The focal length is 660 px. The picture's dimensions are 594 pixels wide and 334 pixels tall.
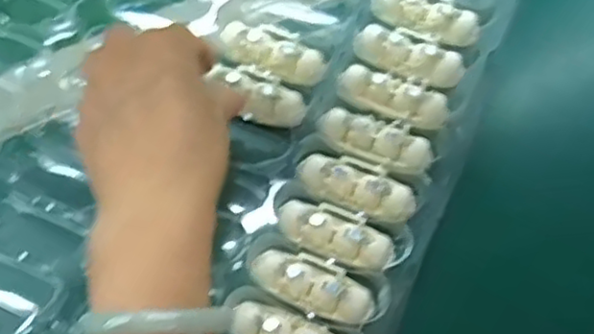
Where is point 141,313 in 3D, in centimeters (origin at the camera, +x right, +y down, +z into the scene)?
(-5.7, 5.4, 23.1)

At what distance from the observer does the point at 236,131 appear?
0.390 meters

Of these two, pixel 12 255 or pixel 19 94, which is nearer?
pixel 12 255

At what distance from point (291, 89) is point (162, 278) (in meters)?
0.182

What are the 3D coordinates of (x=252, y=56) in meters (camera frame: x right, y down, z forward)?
(-0.027, -0.064, 0.396)

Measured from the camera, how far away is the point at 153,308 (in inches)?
9.13

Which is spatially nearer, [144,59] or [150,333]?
[150,333]

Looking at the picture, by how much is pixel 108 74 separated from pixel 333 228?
139 millimetres

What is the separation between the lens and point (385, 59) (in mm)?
405

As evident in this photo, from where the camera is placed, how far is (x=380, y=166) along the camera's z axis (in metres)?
0.369

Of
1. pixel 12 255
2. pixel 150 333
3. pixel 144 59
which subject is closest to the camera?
pixel 150 333

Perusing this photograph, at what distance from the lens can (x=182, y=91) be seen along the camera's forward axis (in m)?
0.280

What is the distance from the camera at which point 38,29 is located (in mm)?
405

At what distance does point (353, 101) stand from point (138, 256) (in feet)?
0.625

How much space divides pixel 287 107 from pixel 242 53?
0.146 ft

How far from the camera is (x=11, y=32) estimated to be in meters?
0.400

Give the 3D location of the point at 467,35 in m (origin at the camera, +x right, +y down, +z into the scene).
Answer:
(0.102, -0.077, 0.418)

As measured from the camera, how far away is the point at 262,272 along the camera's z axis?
0.337 metres

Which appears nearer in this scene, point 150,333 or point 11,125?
point 150,333

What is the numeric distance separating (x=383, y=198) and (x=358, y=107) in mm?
62

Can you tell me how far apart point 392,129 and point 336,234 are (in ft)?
0.236

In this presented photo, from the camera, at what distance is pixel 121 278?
0.236 metres

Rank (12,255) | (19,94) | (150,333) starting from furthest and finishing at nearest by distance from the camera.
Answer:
(19,94), (12,255), (150,333)
